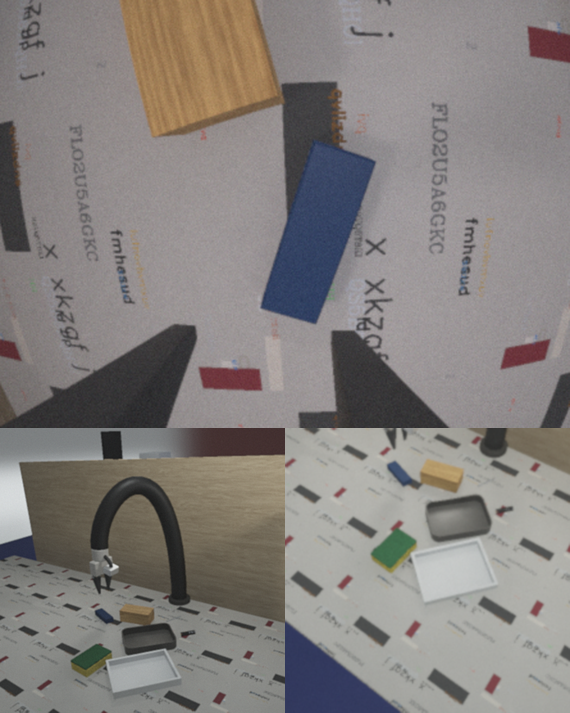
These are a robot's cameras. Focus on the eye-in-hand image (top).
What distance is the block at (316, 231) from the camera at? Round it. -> 18 centimetres
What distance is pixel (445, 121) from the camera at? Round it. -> 19 centimetres
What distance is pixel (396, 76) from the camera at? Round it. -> 18 centimetres
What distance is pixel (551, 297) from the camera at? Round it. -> 21 centimetres
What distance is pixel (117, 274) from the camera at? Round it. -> 22 centimetres
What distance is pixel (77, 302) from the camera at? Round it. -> 23 centimetres
